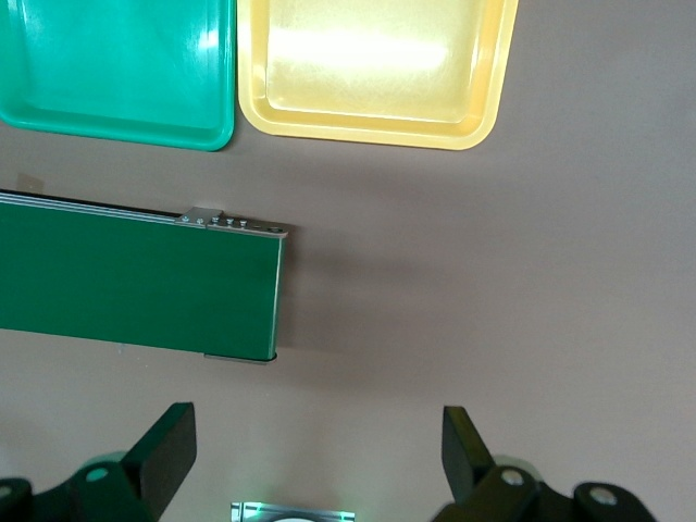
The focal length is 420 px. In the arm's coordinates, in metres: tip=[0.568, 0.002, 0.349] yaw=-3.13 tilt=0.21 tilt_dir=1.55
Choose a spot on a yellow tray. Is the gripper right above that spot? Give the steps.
Yellow tray: pixel (373, 71)
Where the gripper would land: (340, 216)
Error right in the image: about 0.038 m
Error up in the image: about 0.158 m
Image right, in the arm's axes = (cos(yaw), sin(yaw)) = (cos(-3.13), sin(-3.13)) = (-1.000, -0.012)
Image up, in the arm's axes = (-sin(yaw), cos(yaw)) = (0.012, -1.000)
Move = error right * image right + error up * image up = 0.038 * (-1.000, -0.012) + 0.158 * (0.012, -1.000) = (-0.036, -0.158) m
New position = tip + move = (0.568, 0.002) + (-0.036, -0.158) = (0.532, -0.156) m
Distance to move = sqrt((-0.036)^2 + (-0.158)^2) = 0.162 m
Lined up (within 0.02 m)? 0.162 >= 0.02, so no
